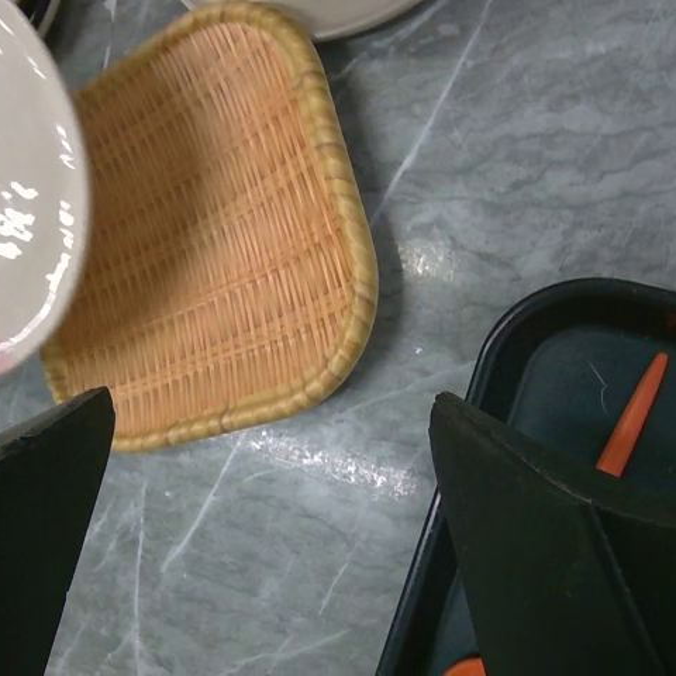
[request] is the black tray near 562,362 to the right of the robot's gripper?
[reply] Yes
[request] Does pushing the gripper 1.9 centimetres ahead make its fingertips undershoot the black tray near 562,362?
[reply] Yes
